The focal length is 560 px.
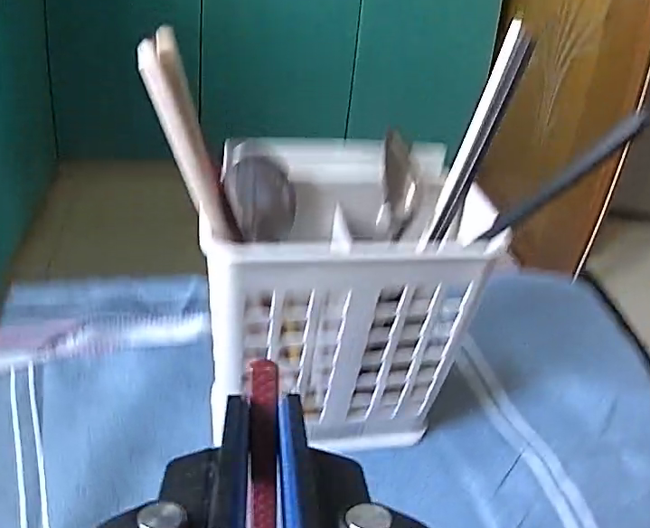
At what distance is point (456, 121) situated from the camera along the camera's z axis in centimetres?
165.3

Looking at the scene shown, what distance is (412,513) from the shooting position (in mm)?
300

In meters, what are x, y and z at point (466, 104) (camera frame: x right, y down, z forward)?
(0.442, -0.485, 1.621)

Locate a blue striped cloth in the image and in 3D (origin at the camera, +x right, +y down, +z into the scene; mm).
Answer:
(98,438), at (-135, 106, 306)

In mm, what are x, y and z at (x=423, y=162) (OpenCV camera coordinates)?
(55, -55, 299)

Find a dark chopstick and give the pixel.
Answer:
(569, 180)

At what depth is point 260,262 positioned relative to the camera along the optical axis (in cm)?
22.5

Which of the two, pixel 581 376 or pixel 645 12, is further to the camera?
pixel 645 12

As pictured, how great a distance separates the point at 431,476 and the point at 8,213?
1.105m

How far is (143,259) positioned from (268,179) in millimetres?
1042

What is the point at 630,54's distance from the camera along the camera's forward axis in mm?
991

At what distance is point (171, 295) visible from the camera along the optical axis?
1.378ft

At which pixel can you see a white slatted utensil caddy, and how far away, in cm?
(352, 347), 27.2 cm

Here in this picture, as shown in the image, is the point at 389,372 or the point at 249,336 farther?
the point at 389,372

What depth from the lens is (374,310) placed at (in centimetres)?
26.0

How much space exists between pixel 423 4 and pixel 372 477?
1.401 metres

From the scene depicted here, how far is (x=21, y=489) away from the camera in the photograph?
26.7 cm

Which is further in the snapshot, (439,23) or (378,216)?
(439,23)

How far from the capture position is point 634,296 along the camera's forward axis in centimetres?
142.5

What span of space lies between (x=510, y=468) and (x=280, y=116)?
1.355 m
